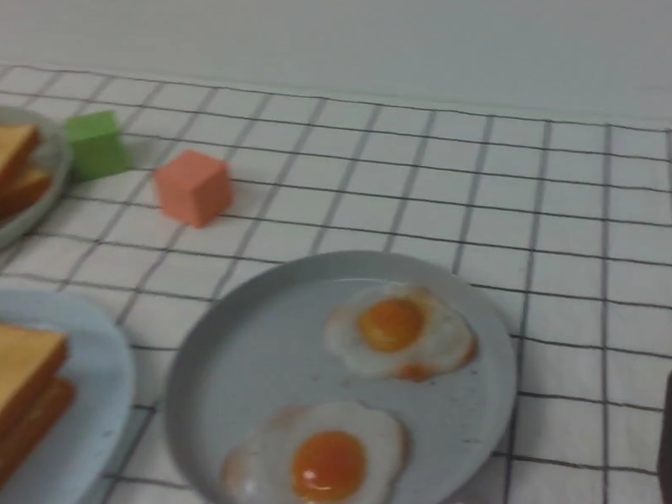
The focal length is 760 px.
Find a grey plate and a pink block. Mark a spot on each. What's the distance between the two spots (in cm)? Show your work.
Grey plate: pixel (256, 366), depth ≈ 43.8 cm
Pink block: pixel (193, 183), depth ≈ 51.8 cm
Offset in the image plane ≈ 12.7 cm
Depth offset = 51.8 - 43.8 = 8.0 cm
Total distance = √(offset in the image plane² + depth offset²) = √(12.7² + 8.0²) = 15.0 cm
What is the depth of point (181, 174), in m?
0.525
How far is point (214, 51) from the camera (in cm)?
66.3
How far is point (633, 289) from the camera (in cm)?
48.0
